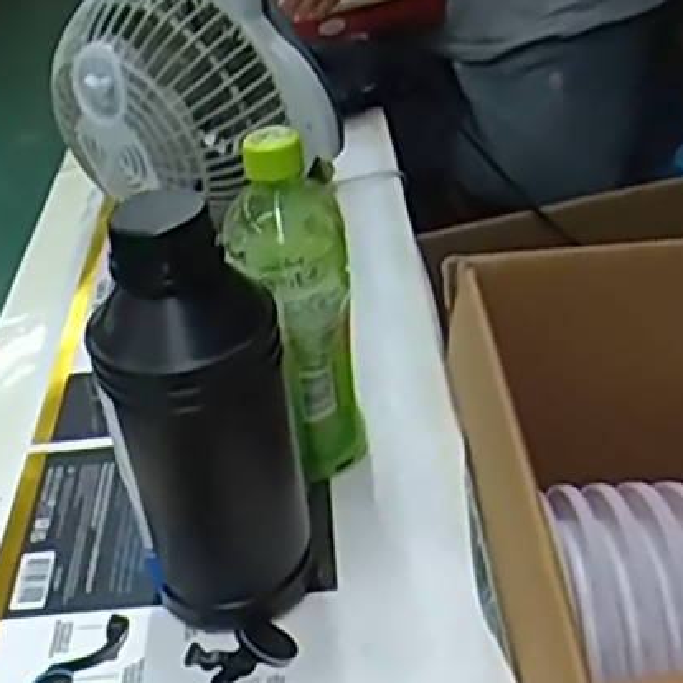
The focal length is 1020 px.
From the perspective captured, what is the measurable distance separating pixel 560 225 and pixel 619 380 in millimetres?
409

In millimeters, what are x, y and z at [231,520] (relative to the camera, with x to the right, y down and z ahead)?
(-54, 88, 494)

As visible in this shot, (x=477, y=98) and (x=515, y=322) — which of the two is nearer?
(x=515, y=322)

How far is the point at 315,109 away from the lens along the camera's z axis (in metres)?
0.779

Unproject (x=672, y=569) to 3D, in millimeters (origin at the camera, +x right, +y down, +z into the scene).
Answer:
(174, 121, 547)

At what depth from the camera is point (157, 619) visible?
53.0cm

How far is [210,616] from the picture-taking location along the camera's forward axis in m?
0.522

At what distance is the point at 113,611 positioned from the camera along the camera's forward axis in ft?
1.766

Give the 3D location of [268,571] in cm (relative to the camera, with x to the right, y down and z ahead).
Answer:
(-3.8, 11.9, 51.9)

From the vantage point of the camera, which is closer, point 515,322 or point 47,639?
point 47,639

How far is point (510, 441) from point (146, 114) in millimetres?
391

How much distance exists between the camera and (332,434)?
60.2 centimetres

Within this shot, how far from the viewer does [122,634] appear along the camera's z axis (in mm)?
524

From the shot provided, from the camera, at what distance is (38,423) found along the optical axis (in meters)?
0.666

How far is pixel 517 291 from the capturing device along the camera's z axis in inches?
28.18

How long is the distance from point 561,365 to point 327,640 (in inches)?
12.75

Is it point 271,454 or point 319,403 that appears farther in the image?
point 319,403

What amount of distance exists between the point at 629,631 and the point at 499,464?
0.346ft

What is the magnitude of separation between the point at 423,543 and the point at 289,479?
10.2 cm

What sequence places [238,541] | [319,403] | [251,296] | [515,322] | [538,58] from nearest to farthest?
[251,296] < [238,541] < [319,403] < [515,322] < [538,58]

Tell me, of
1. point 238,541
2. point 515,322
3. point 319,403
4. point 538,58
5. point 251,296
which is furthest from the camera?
point 538,58

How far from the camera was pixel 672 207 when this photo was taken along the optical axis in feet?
3.789

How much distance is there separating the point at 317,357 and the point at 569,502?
16.5 centimetres
